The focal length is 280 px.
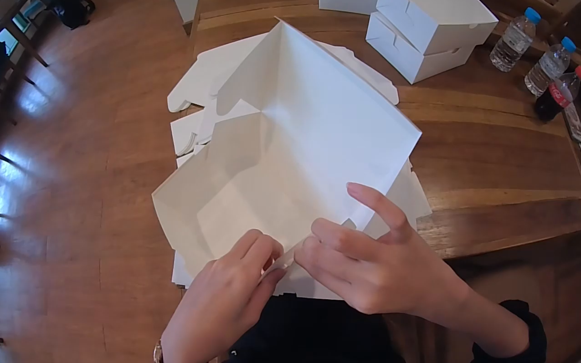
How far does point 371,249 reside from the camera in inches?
6.80

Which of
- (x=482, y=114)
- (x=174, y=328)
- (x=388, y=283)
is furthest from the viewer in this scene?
(x=482, y=114)

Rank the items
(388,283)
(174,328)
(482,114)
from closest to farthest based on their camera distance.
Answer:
(388,283), (174,328), (482,114)

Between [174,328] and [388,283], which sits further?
[174,328]

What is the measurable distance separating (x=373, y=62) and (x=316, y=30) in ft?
0.412

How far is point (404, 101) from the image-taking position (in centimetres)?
40.9

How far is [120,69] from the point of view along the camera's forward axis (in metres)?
1.513

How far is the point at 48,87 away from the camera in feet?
5.552

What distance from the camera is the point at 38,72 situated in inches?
72.42

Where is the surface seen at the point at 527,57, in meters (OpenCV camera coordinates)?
(0.594, -0.347, 0.466)

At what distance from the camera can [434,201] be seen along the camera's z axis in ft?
1.138

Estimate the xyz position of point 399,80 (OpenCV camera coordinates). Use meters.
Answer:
(0.179, -0.172, 0.424)

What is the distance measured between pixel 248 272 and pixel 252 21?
483 millimetres

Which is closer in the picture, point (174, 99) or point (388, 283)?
point (388, 283)

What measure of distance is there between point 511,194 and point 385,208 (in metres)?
0.340

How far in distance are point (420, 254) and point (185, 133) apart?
347 mm

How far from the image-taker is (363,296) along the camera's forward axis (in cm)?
18.0

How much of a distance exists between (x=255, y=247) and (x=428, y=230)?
0.233 m

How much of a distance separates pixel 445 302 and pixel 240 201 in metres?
0.255

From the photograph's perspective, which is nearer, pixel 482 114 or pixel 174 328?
pixel 174 328

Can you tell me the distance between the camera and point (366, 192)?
0.557 feet

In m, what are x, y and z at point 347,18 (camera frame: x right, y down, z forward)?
(0.114, -0.329, 0.485)

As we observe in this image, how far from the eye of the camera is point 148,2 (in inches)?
71.09
